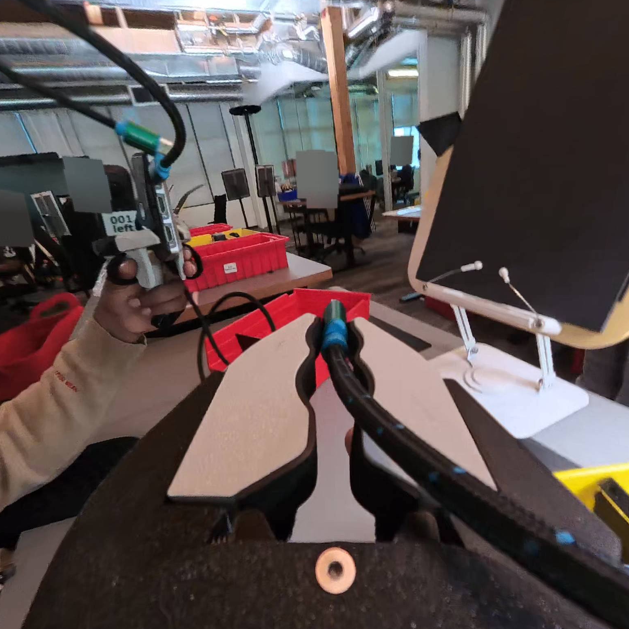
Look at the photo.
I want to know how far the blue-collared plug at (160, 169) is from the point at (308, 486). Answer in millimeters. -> 321 mm.
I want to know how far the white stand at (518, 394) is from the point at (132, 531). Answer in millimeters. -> 552 mm.
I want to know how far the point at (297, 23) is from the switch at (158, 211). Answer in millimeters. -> 4964 mm.
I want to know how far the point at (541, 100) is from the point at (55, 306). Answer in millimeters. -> 1443 mm.
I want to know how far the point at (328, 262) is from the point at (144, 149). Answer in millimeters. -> 4085 mm.
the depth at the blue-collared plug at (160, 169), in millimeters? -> 314 mm.
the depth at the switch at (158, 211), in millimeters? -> 333 mm.
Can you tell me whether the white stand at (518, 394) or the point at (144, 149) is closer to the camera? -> The point at (144, 149).
